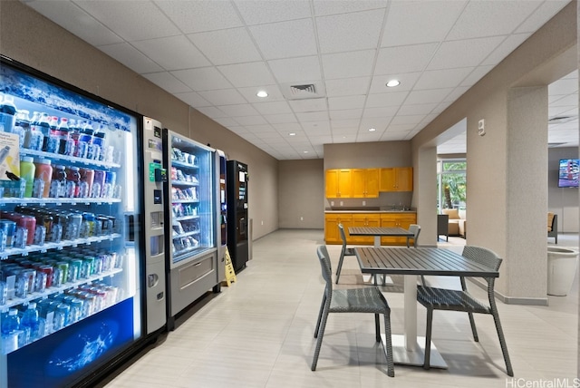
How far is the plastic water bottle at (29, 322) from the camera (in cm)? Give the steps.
Edge pixels: (30, 303), (30, 340)
Actual size ≈ 24.1 cm
Apparent size = 340 - 303 = 37 px
Focal length ≈ 260 px
Depth = focal length · actual size / apparent size = 260 · 24.1 / 37 = 169.4 cm
